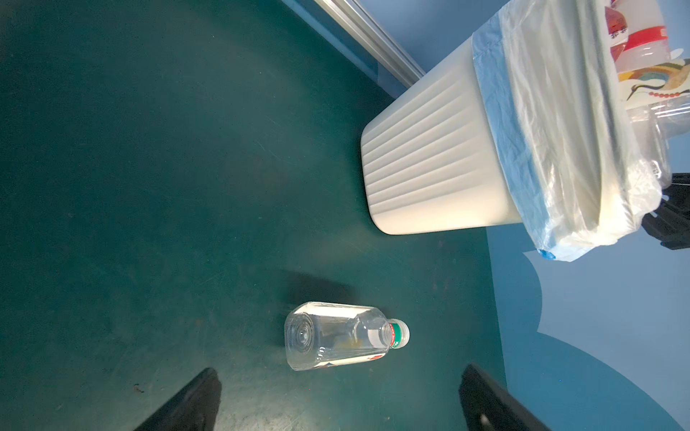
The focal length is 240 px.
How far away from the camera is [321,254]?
342mm

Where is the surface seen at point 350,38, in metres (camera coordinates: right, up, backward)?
(0.018, 0.326, -0.433)

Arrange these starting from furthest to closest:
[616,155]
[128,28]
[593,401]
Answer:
[593,401], [128,28], [616,155]

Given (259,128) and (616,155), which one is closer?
(616,155)

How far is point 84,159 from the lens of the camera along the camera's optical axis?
0.205 metres

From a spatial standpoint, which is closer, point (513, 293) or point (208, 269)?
point (208, 269)

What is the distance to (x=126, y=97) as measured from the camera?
0.231m

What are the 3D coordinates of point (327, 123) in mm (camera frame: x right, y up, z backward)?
(-22, 170, -398)

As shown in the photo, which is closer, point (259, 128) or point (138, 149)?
point (138, 149)

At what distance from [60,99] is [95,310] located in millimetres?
168

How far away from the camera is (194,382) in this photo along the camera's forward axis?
8.3 centimetres

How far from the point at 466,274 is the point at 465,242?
8.3cm

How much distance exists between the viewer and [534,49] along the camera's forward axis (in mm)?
232

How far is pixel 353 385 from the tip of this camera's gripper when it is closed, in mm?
286

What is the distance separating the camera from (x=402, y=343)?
366 millimetres

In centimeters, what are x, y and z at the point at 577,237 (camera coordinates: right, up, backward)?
(24.7, -0.3, -25.1)

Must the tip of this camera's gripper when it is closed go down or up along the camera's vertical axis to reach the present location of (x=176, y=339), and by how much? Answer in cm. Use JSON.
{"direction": "down", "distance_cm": 4.0}

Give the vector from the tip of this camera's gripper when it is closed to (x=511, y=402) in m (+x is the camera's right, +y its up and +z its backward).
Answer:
(0.054, 0.002, 0.020)

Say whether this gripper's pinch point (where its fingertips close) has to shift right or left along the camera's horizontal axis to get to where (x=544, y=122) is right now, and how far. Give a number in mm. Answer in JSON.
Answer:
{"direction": "right", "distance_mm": 195}

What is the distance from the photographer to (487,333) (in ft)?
2.095

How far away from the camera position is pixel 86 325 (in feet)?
0.619

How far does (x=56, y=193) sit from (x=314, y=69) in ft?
1.171

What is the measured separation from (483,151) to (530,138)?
0.046m

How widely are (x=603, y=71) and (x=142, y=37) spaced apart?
0.426m

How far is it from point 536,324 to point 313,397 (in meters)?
0.696

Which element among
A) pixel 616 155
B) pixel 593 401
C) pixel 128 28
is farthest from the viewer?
pixel 593 401

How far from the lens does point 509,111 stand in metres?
0.253
